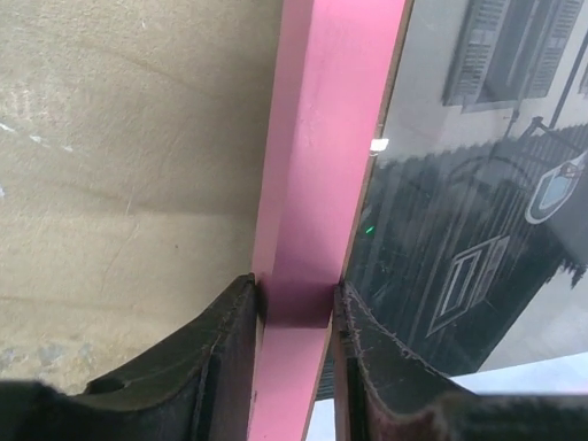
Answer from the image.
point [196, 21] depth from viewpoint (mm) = 134
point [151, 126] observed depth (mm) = 148
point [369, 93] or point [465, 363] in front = point [369, 93]
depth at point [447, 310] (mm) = 203
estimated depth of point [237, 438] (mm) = 106
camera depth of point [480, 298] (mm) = 205
